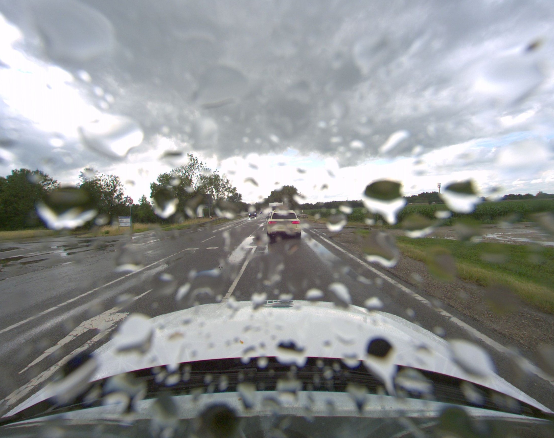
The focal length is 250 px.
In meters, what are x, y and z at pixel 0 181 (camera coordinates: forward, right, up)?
(41.67, -48.86, 6.55)

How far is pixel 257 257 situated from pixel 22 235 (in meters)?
40.4

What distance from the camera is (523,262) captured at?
27.1 ft

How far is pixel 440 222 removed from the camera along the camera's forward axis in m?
23.9

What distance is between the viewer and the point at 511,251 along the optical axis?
9904 mm

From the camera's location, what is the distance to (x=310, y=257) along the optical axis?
7659 mm

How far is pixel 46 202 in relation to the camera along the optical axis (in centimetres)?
4450

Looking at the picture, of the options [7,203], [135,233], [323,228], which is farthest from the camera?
[7,203]

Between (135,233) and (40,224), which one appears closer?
(135,233)

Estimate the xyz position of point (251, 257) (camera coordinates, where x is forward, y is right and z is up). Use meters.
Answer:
(7.84, -0.83, -1.21)

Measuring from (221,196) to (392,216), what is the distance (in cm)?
4248

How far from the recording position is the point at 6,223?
4139cm

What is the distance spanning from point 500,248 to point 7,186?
63.7m

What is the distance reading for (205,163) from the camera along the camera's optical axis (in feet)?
138

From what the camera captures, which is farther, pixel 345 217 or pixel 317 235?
pixel 345 217

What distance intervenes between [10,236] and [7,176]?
2209cm

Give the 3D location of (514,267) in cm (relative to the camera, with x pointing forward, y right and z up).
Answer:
(787, 732, -146)

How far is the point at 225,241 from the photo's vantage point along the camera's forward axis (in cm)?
1197

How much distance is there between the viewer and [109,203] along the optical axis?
4499 cm

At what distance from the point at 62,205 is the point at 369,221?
5485 centimetres

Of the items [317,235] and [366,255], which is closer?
[366,255]

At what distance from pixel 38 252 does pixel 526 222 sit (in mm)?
36903

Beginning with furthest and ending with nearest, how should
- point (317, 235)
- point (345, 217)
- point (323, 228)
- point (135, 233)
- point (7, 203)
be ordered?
1. point (7, 203)
2. point (345, 217)
3. point (135, 233)
4. point (323, 228)
5. point (317, 235)
